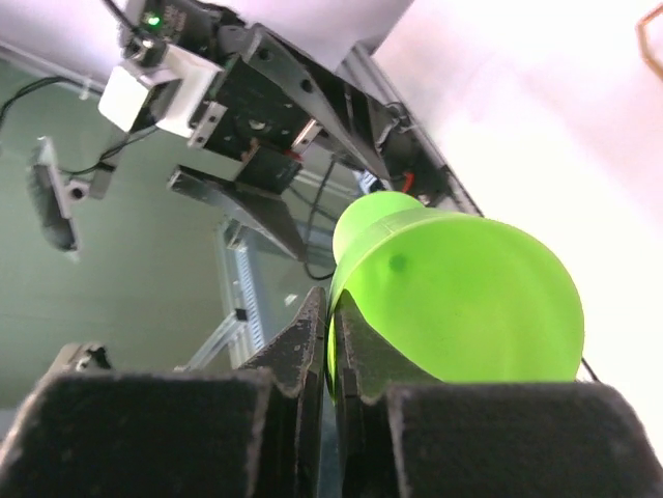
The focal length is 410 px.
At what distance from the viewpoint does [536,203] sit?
430mm

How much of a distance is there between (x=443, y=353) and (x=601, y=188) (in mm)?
313

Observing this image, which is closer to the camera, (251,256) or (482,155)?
(482,155)

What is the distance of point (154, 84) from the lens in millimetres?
240

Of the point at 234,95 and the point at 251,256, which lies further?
the point at 251,256

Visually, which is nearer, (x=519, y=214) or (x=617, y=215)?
(x=617, y=215)

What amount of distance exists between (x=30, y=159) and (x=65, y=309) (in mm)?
684

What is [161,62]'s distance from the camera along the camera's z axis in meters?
0.249

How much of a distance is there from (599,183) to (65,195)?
0.695 m

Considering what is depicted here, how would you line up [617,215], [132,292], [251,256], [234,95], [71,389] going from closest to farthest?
[71,389] < [234,95] < [617,215] < [251,256] < [132,292]

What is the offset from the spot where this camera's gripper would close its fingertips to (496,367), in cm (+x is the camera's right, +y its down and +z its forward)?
(6.7, 3.1, 1.3)

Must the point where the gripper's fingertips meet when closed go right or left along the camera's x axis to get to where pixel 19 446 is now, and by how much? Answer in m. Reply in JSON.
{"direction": "left", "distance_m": 0.022}

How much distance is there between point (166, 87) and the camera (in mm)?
256

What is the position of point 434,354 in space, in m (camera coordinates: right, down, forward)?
(0.044, 0.046, 0.177)

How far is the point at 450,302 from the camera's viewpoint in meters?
0.178

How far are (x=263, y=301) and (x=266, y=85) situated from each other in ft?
1.951

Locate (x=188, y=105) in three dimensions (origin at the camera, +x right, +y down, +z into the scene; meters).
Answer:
(-0.103, -0.100, 0.281)

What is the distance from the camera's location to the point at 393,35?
0.675 m

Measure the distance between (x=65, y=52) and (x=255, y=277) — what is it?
505 mm

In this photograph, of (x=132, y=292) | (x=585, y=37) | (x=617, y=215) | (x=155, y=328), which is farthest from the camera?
(x=155, y=328)

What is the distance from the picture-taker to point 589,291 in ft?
1.223

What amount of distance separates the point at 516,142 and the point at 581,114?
0.227 ft

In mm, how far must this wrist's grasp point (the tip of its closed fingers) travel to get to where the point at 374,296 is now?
41

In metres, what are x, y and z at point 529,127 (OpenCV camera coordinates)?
(0.220, -0.137, 0.454)

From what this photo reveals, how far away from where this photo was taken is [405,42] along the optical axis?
25.54 inches

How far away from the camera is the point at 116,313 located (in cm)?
128.5

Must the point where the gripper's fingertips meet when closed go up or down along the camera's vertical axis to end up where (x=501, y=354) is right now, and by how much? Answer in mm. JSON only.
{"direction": "down", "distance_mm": 25}
